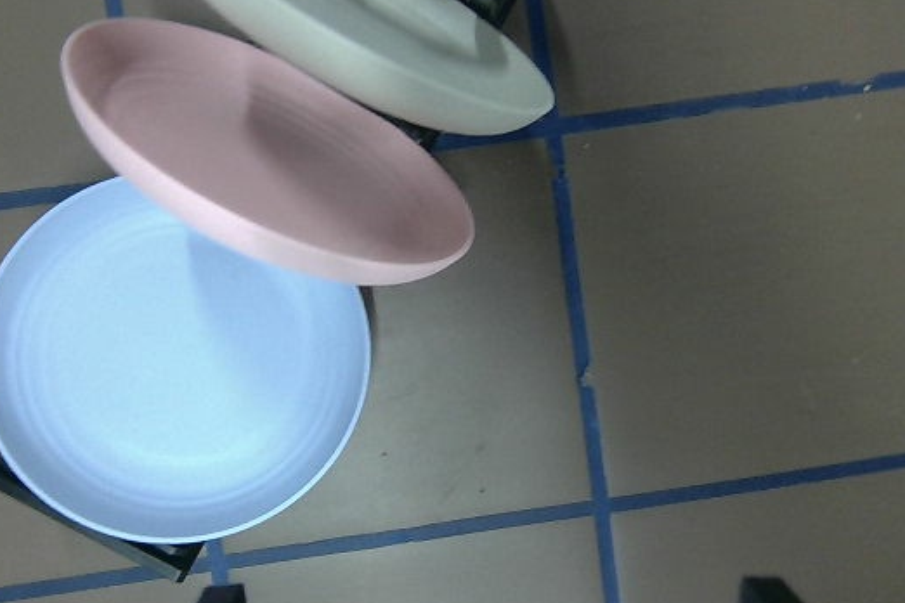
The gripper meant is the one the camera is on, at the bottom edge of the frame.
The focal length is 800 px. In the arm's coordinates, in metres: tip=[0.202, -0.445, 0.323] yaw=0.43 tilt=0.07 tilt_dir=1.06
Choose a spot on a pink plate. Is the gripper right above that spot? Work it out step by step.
Pink plate: pixel (259, 155)
Spot straight below the gripper: (419, 367)
Error right in the picture ~ -0.077 m
Error up in the picture ~ 0.118 m
Picture right, in the arm's axes = (cos(yaw), sin(yaw)) = (cos(0.43), sin(0.43)) = (0.909, 0.417)
Picture up, in the arm's axes = (-sin(yaw), cos(yaw)) = (-0.417, 0.909)
Move = error right * picture right + error up * picture up = -0.077 * (0.909, 0.417) + 0.118 * (-0.417, 0.909) = (-0.119, 0.075) m
Goal = tip + move = (0.202, -0.445) + (-0.119, 0.075) = (0.083, -0.370) m
Length of the move = sqrt((-0.119)**2 + 0.075**2) = 0.141 m
Lined up (within 0.02 m)? 0.141 >= 0.02, so no
